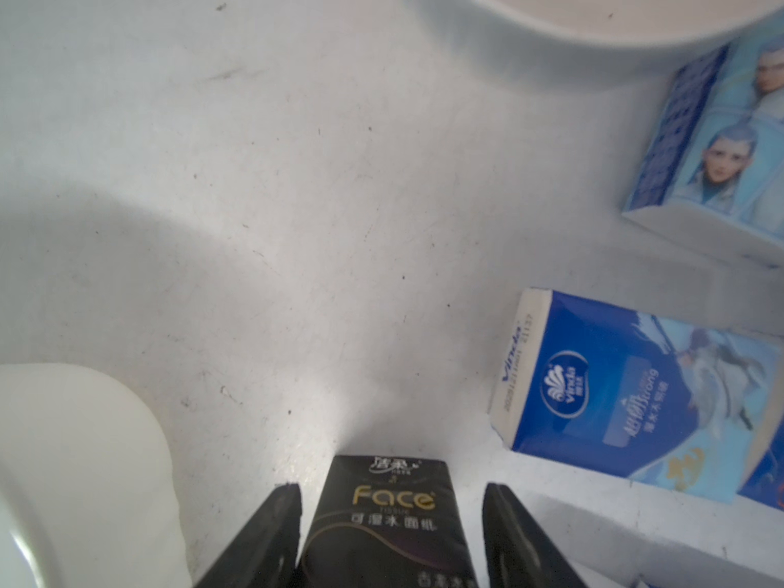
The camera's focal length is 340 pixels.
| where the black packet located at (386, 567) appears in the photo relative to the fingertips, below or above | below |
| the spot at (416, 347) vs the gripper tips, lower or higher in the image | higher |
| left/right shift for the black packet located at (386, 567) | left 0.002 m |
